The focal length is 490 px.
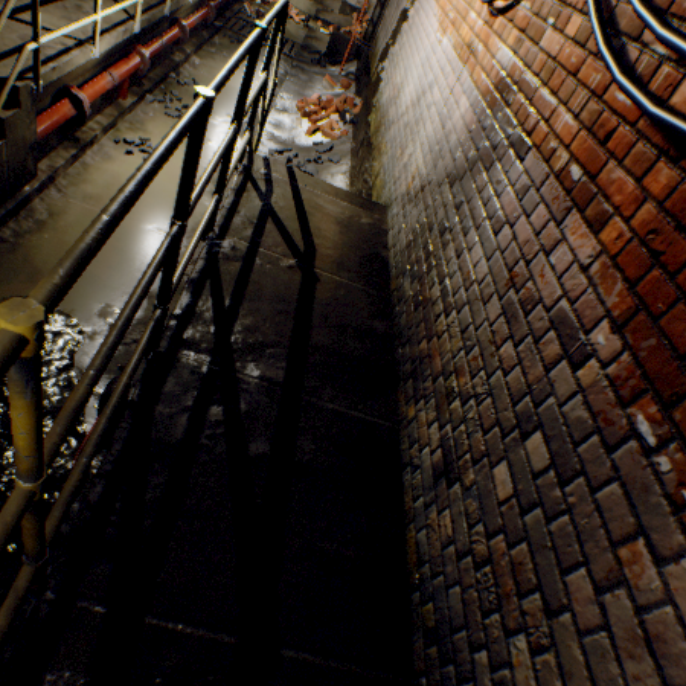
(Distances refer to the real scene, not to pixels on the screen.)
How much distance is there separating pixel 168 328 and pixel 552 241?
72.8 inches

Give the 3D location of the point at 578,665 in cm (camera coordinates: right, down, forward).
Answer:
(58, 80, 123)

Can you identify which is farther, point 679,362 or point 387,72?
point 387,72

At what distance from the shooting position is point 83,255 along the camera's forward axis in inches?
35.5

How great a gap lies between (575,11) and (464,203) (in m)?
0.94

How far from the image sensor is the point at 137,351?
2009mm

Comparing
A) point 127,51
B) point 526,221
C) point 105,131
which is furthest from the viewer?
point 127,51

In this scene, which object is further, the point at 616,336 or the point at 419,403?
the point at 419,403

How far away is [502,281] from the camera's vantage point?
2.25m

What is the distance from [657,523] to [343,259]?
295 cm

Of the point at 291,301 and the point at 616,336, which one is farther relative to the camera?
the point at 291,301

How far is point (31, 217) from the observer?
418cm

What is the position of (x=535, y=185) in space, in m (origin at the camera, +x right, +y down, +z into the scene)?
(0.82, -0.67, 2.27)

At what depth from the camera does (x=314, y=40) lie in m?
12.7

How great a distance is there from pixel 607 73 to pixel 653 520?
65.0 inches

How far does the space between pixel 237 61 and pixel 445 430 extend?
183 cm

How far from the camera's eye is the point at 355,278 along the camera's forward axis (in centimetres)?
372

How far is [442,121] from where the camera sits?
13.1 ft

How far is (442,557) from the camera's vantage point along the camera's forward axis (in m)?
1.93

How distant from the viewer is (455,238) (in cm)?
295

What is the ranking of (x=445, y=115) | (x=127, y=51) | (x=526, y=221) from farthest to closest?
(x=127, y=51) > (x=445, y=115) > (x=526, y=221)

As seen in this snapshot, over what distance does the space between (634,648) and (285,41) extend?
537 inches

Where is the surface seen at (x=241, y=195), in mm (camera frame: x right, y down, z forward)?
(-826, -1163, 3908)
